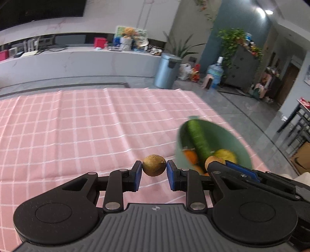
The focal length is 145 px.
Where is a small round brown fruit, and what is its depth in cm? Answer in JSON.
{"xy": [154, 165], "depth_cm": 14.4}
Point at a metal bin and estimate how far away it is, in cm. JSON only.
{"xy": [167, 71], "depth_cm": 150.7}
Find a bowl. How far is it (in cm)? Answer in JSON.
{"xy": [232, 140], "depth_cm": 34.5}
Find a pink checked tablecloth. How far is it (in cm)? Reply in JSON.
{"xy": [77, 126], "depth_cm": 33.3}
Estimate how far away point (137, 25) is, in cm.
147.5
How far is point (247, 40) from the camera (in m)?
2.12
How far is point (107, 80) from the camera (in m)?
1.49
